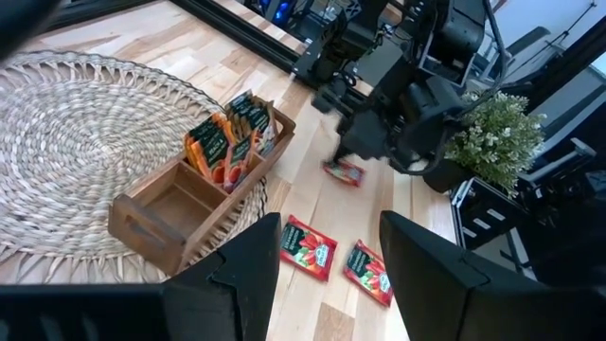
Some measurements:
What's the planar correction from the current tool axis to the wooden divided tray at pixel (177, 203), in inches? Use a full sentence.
In the gripper's frame, pointing the fingers straight at the wooden divided tray at pixel (177, 203) calls for a shift of 6 inches to the left and 4 inches down.
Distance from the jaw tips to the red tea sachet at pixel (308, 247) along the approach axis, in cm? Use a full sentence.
Looking down the gripper's axis, the fingertips are behind the red tea sachet at pixel (308, 247) by 24 centimetres.
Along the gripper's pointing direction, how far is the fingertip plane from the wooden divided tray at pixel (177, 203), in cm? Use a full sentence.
The fingertips would draw even with the wooden divided tray at pixel (177, 203) after a forward move of 21 centimetres.
